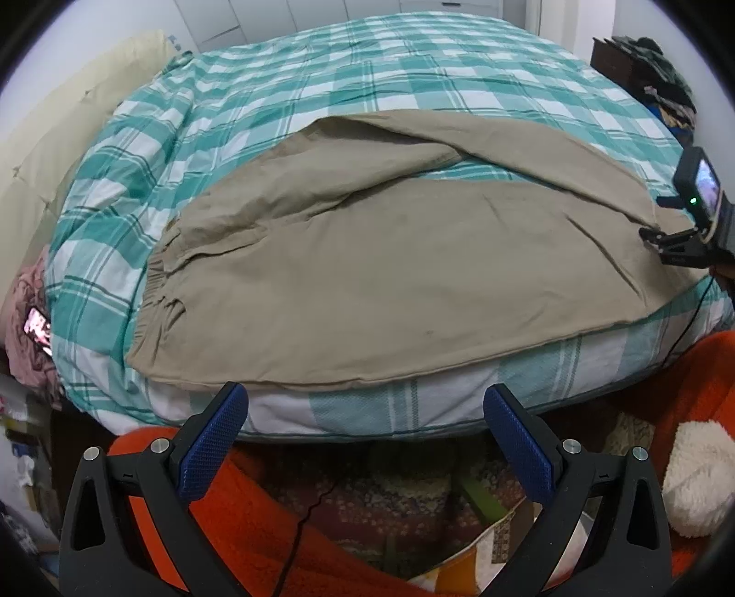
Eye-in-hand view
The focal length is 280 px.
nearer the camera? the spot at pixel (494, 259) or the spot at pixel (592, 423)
the spot at pixel (494, 259)
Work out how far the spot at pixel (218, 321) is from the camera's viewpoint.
276 mm
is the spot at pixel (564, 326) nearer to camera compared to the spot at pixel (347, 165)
yes
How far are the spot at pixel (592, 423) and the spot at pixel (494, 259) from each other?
686 mm
